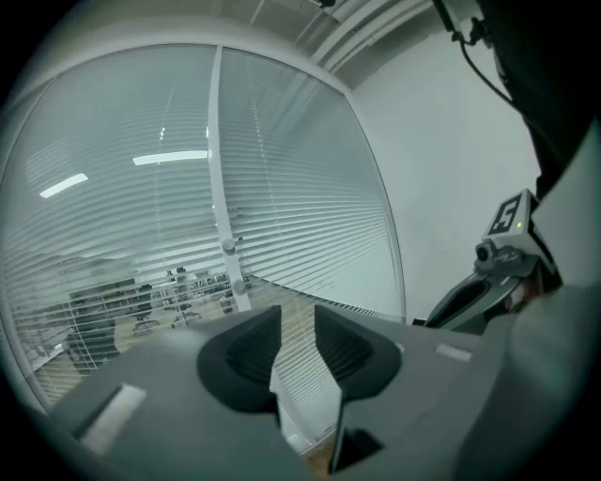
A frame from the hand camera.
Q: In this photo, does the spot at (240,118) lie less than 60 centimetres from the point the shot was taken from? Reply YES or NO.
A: YES
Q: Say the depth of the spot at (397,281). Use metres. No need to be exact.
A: It's roughly 0.79 metres from the lens.
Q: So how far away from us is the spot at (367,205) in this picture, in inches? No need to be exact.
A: 28 inches, roughly.
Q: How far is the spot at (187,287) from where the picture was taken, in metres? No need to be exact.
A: 0.23 metres from the camera.
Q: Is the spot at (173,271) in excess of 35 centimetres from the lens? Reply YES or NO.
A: NO
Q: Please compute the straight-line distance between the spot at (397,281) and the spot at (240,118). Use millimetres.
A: That's roughly 1140 millimetres.
